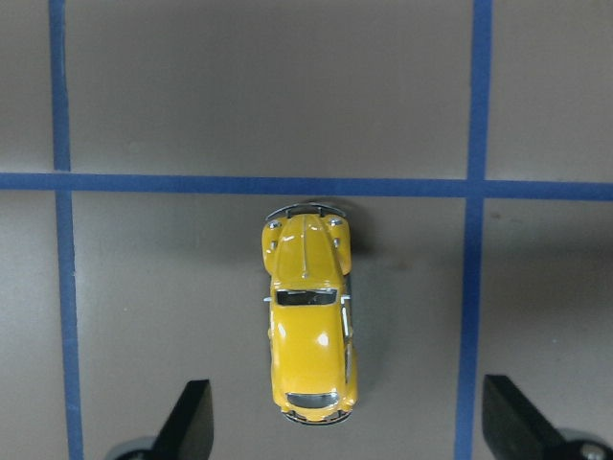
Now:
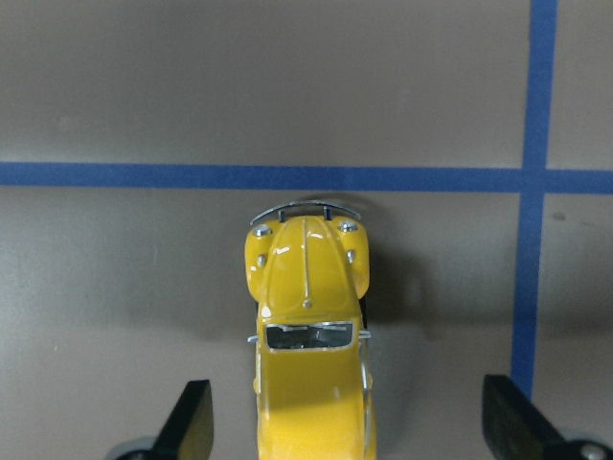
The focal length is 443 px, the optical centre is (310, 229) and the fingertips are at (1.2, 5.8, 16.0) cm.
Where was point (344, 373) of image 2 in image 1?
[331, 324]
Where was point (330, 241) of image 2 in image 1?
[322, 232]
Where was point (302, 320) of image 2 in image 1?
[301, 286]
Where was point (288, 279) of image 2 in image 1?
[292, 258]
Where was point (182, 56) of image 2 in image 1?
[217, 98]
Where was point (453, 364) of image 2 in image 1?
[417, 321]
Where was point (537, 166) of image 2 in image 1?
[478, 178]
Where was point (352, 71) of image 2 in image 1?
[339, 108]
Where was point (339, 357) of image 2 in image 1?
[327, 312]
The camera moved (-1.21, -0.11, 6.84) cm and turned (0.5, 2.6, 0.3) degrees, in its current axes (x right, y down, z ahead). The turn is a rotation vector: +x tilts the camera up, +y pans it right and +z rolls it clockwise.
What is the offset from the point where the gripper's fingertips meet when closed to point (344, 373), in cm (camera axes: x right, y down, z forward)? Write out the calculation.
In image 1: (331, 324)
Lens distortion: small
Without the rotation = (331, 324) rotated by (-0.5, -2.6, -0.3) degrees = (311, 328)
Parallax in y = 328 - 373 = -45 px
Pixels from centre = 328 - 229 = 99 px
Depth = (focal length * move down - pixels from centre * move ahead) / parallax = (443 * (-0.11) - 99 * 6.84) / (-45) = (-48.73 - 677.16) / (-45) = -725.89 / (-45) = 16.1 cm
Right of the camera = (x - centre x) * depth / focal length = (344 - 310) * 16.1 / 443 = 1.2 cm
Down from the camera = (y - centre y) * depth / focal length = (373 - 229) * 16.1 / 443 = 5.2 cm
From the fingertips = (right, down, depth) - fingertips = (1.2, 5.2, 16.1) - (1.2, 5.8, 16.0) = (0.0, -0.6, 0.1) cm
Would closing now pinch that exact spot? yes
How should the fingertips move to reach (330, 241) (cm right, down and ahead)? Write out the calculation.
In image 1: (322, 232)
Lens distortion: small
Without the rotation = (322, 232) rotated by (-0.5, -2.6, -0.3) degrees = (302, 236)
Parallax in x = 302 - 330 = -28 px
Pixels from centre = 302 - 310 = -8 px
Depth = (focal length * move right - pixels from centre * move ahead) / parallax = (443 * (-1.21) - (-8) * 6.84) / (-28) = (-536.03 - (-54.72)) / (-28) = -481.31 / (-28) = 17.2 cm
Right of the camera = (x - centre x) * depth / focal length = (330 - 310) * 17.2 / 443 = 0.8 cm
Down from the camera = (y - centre y) * depth / focal length = (241 - 229) * 17.2 / 443 = 0.5 cm
From the fingertips = (right, down, depth) - fingertips = (0.8, 0.5, 17.2) - (1.2, 5.8, 16.0) = (-0.4, -5.3, 1.2) cm
Would closing now pinch that exact spot? no
